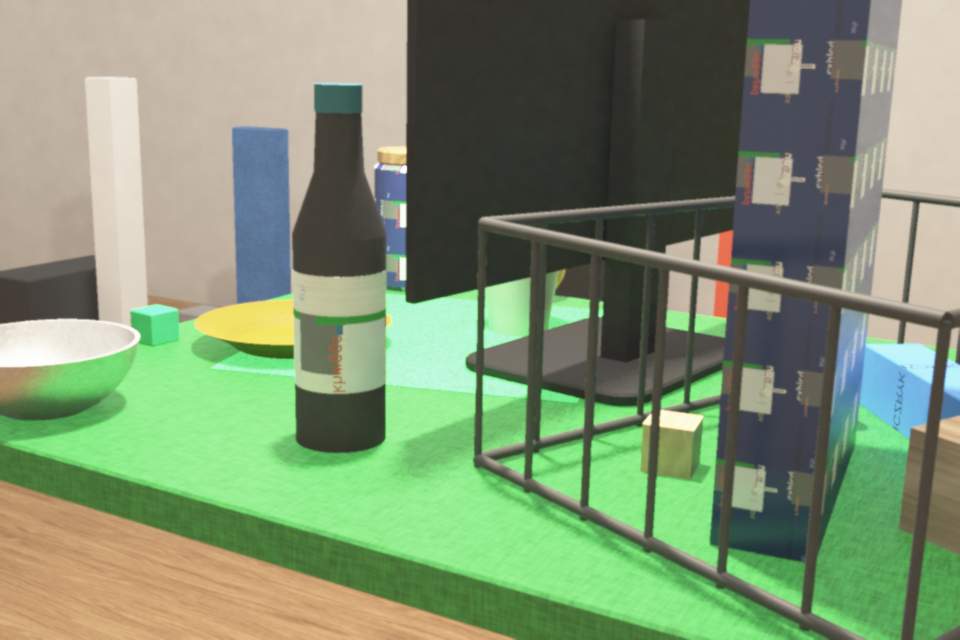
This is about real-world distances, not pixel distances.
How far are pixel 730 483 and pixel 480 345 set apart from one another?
0.198 m

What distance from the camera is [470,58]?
0.717 metres

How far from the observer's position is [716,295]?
225.1cm

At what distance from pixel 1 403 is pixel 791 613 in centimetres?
51.6

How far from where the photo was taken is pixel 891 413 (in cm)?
77.7

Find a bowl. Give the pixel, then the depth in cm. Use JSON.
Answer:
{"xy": [62, 379], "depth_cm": 71.8}

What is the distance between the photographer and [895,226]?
3.171m

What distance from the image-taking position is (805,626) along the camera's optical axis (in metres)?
0.490

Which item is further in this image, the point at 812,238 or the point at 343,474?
the point at 343,474

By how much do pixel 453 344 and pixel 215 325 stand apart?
21.0 centimetres

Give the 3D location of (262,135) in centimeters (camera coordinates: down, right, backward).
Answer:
(-45.1, -53.1, -267.1)

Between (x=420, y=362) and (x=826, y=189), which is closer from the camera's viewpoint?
(x=826, y=189)

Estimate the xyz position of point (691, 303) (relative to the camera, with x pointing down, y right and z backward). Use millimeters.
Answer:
(-12, 150, -776)

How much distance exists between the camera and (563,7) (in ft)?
2.588

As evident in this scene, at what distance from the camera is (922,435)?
0.585 metres

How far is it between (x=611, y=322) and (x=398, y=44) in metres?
3.125

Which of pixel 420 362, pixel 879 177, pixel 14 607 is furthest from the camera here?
pixel 14 607

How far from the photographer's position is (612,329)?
2.930 ft

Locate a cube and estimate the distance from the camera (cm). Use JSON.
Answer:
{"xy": [675, 444], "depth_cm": 66.9}
